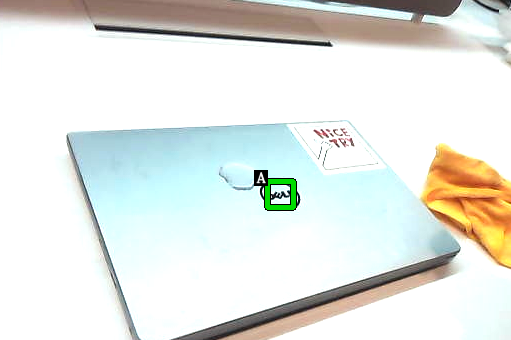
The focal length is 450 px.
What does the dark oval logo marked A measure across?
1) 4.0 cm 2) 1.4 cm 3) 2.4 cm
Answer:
1
